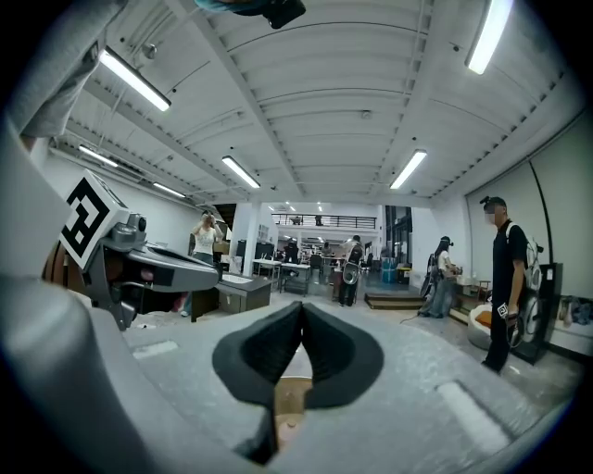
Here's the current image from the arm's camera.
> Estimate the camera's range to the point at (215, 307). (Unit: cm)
160 centimetres
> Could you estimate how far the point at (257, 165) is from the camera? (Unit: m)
2.89 metres
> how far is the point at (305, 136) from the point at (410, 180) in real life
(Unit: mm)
2637 millimetres
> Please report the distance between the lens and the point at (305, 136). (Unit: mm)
1993 millimetres
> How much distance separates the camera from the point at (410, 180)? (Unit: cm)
269 centimetres
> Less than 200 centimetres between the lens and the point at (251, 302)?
yes
